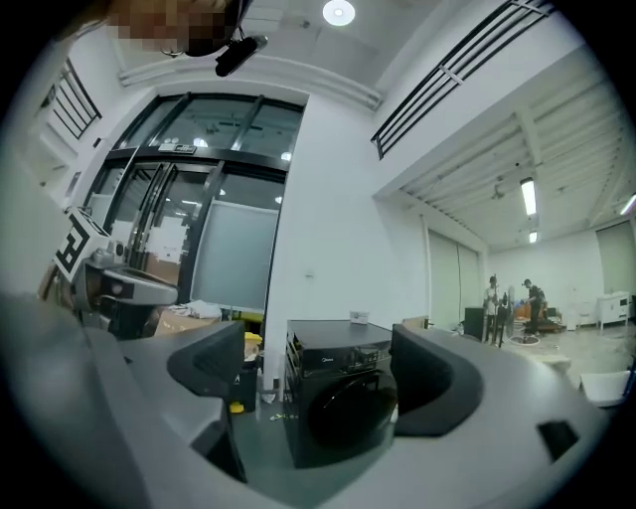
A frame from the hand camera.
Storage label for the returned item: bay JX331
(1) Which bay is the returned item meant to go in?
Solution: The returned item should go in bay JX331.
(2) Which of the black washing machine located at x=334, y=363 or the point at x=298, y=262 is the shorter distance from the camera?
Solution: The black washing machine located at x=334, y=363 is closer to the camera.
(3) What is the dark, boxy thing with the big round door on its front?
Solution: A washing machine
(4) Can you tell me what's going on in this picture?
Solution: A wide fisheye view from between gripper jaws shows a tall white room with a black front-loading appliance ahead, glass doors to the left and people standing in the background on the right.
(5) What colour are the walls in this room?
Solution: White
